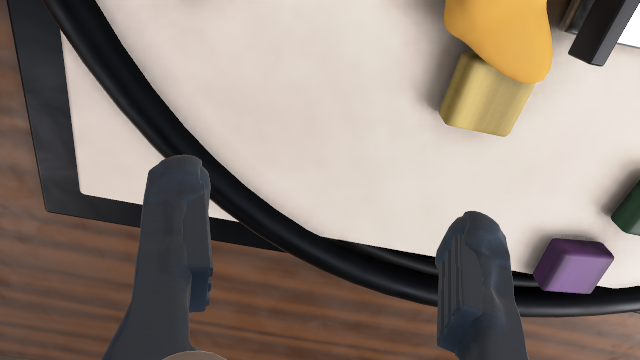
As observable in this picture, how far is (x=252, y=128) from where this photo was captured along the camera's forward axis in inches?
13.35

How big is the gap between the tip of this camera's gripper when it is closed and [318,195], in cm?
25.4

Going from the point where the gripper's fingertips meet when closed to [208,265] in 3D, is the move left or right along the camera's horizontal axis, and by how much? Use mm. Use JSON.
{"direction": "left", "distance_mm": 27}

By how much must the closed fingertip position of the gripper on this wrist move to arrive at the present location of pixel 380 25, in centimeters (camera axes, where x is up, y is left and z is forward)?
(12.6, -4.2, 17.0)

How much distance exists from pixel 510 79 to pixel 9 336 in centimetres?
69.1

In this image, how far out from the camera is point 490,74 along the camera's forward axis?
28.6 centimetres

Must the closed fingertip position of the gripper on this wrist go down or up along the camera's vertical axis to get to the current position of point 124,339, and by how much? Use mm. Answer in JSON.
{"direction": "down", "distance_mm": 17}

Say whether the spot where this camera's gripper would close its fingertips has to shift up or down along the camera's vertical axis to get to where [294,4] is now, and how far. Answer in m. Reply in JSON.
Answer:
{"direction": "up", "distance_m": 0.138}

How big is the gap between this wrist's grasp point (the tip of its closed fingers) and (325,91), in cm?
21.5

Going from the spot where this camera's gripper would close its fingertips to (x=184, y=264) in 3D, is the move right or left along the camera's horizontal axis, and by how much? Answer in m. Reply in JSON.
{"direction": "left", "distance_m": 0.031}

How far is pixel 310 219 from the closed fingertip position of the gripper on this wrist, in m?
0.272

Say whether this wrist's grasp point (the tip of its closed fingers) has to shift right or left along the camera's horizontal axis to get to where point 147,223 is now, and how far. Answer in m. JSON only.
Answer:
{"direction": "left", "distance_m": 0.043}

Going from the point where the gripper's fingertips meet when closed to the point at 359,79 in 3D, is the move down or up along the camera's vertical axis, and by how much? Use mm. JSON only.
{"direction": "up", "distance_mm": 91}

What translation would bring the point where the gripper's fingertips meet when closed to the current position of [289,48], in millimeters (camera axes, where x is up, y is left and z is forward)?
(112, 27, 180)

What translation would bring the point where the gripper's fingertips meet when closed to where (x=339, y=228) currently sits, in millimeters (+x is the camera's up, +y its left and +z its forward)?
(-40, -17, 276)

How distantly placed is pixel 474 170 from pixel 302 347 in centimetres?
35.5

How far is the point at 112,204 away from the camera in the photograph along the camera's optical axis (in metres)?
0.408

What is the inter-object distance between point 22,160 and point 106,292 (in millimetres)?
194

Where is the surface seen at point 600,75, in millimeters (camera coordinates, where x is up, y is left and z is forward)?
(84, -224, 313)

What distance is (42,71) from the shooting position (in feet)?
1.093
